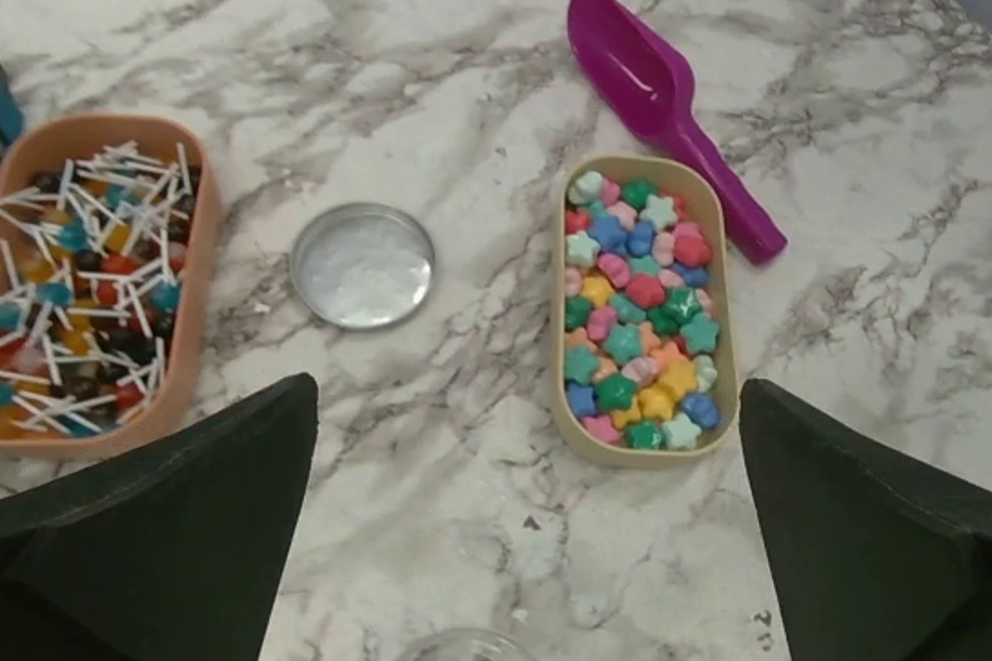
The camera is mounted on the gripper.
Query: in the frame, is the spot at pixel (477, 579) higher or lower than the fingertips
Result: In the frame, the spot at pixel (477, 579) appears lower than the fingertips.
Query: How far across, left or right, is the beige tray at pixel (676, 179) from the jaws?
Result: From here, 3.2 in to the right.
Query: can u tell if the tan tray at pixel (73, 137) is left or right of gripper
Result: Left, that's it.
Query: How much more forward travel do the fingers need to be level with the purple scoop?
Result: Estimated 13.8 in.
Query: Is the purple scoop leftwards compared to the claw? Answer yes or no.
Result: No.
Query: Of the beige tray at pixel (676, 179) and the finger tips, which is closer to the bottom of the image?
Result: The finger tips are closer to the bottom edge than the beige tray at pixel (676, 179).
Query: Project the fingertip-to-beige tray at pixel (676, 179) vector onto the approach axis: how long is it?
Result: 10.9 in.
